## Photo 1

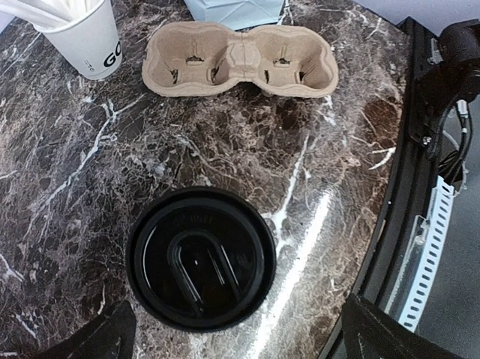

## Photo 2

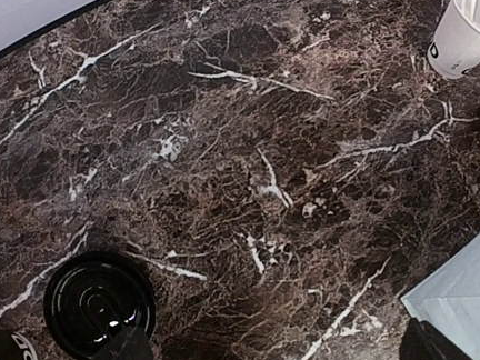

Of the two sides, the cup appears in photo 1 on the left.
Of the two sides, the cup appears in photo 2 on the right.
